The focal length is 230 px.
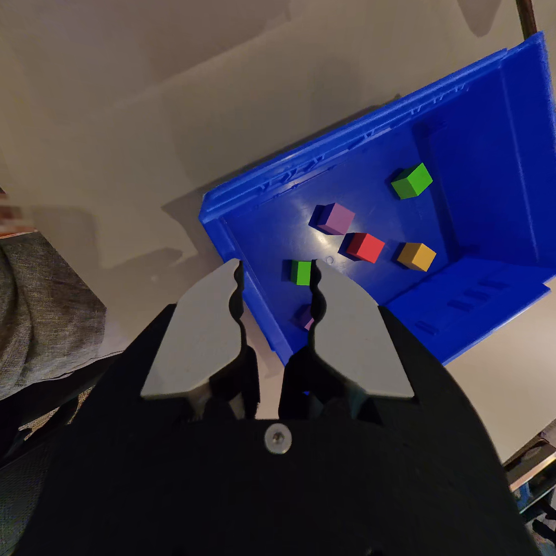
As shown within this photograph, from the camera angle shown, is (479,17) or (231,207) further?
(479,17)

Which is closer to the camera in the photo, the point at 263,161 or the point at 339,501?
the point at 339,501

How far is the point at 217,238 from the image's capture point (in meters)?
0.20

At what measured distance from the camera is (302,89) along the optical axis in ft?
0.79

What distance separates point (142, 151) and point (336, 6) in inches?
9.49

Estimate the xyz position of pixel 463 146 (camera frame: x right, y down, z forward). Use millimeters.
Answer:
(200, -142, 252)

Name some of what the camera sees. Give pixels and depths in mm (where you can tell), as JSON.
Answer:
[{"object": "lilac cube", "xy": [335, 218], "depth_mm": 242}, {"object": "small green cube", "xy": [301, 272], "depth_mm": 243}, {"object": "beige tabletop", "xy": [150, 105], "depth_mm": 213}, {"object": "orange-yellow cube", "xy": [416, 256], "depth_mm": 272}, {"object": "purple cube", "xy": [305, 317]}, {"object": "red cube", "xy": [365, 247], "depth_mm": 254}]

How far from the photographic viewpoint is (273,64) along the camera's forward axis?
0.754ft

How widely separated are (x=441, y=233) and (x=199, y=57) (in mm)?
333

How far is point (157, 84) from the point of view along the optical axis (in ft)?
0.69

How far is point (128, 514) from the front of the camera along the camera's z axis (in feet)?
0.13

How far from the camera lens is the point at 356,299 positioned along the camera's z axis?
96 millimetres

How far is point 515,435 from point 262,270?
54.1 cm

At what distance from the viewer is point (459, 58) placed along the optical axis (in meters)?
0.27

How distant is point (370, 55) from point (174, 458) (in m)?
0.36

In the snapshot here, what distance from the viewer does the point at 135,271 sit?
0.23 meters

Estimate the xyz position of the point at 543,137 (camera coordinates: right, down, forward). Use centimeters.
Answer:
(22.8, -12.1, 20.0)

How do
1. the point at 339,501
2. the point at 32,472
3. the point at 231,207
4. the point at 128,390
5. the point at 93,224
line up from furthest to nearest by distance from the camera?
the point at 32,472
the point at 93,224
the point at 231,207
the point at 128,390
the point at 339,501
